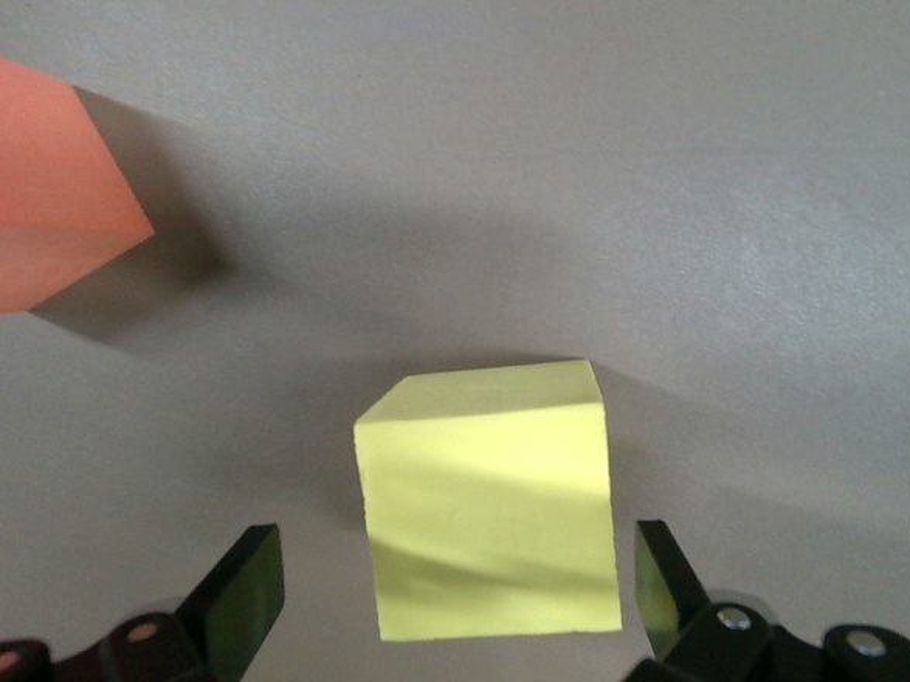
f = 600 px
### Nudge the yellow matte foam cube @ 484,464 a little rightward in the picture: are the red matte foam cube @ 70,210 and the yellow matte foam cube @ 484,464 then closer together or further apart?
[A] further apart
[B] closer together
[A]

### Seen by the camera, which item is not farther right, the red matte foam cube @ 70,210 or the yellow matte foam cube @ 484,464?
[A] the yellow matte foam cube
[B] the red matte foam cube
[B]

